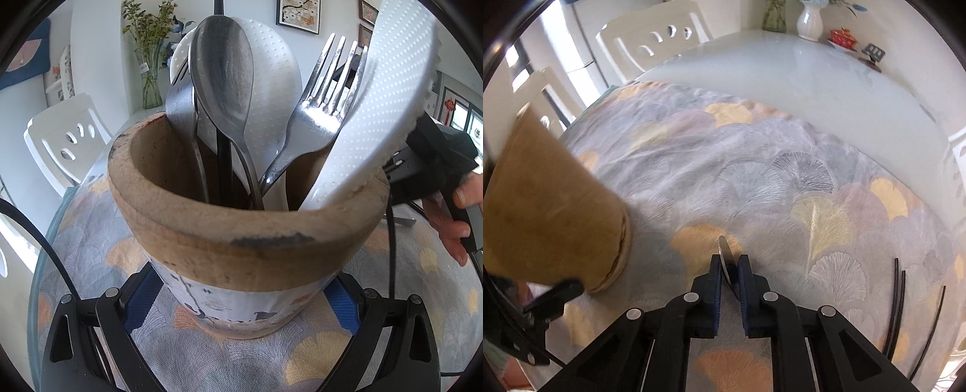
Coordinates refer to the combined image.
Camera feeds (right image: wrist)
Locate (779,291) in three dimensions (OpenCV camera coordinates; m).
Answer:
(0.037, 0.053, 0.117)

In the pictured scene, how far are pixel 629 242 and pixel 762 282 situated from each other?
105mm

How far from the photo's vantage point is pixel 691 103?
19.6 cm

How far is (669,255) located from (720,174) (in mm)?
77

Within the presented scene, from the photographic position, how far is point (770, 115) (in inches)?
6.95

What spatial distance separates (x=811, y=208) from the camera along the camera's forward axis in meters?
0.14

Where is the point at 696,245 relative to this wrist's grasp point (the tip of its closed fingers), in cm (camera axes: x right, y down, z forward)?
(-2.2, -1.4, 0.3)

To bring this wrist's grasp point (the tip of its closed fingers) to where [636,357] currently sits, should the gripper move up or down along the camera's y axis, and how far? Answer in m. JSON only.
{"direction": "down", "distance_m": 0.017}

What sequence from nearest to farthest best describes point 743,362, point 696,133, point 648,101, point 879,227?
point 743,362 → point 879,227 → point 696,133 → point 648,101

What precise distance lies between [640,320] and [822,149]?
19.2cm

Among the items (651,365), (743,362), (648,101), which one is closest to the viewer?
(651,365)

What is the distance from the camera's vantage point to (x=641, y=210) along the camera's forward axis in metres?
0.15

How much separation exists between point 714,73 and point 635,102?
0.448ft

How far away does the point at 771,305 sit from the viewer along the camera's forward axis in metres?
0.07

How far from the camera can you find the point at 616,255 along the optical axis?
0.12m

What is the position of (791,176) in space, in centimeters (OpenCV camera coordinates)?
(5.5, -3.2, 14.8)

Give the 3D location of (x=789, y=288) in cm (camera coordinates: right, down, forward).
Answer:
(4.4, 5.2, 11.6)

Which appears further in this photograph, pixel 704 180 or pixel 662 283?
pixel 704 180

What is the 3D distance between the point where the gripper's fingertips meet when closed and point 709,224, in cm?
3.3

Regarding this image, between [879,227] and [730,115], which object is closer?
[879,227]

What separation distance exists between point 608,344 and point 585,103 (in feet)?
3.88

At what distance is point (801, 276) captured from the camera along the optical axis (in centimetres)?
11.9

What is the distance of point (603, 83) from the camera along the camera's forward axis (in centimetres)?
59.4

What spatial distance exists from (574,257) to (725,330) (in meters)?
0.11

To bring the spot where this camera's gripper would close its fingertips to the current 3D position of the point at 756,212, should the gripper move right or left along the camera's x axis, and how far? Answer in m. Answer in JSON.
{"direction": "right", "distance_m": 0.022}

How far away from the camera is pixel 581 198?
0.08 metres

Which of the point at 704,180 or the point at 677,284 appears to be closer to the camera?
the point at 677,284
